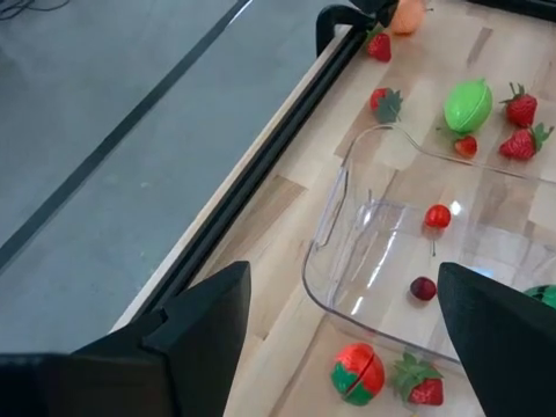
the spot at pixel [87, 341] depth from viewpoint = 4 ft.
the spot at pixel [111, 26] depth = 7 ft.
the spot at pixel [268, 35] distance from viewpoint = 6 ft.
camera-to-spot at pixel [130, 241] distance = 5 ft.
direct distance the spot at pixel [130, 241]–the spot at pixel [200, 305] = 5 ft.
less depth (the spot at pixel [425, 228] vs the spot at pixel [200, 305]) = The spot at pixel [200, 305].
real distance the spot at pixel [111, 26] to the spot at pixel [425, 228] = 8 ft.
